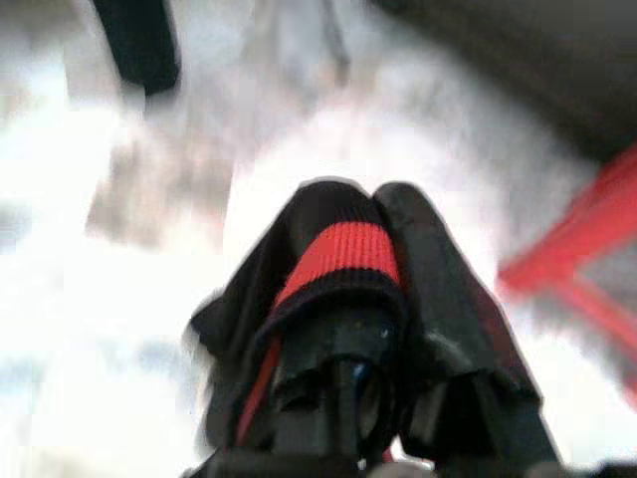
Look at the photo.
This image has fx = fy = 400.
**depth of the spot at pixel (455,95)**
105 centimetres.

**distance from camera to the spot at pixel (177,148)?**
95 centimetres.

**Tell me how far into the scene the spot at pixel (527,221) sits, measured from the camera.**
88 centimetres.

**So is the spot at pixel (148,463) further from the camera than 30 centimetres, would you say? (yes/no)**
Yes.

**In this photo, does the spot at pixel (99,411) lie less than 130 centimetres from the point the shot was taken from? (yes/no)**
Yes.

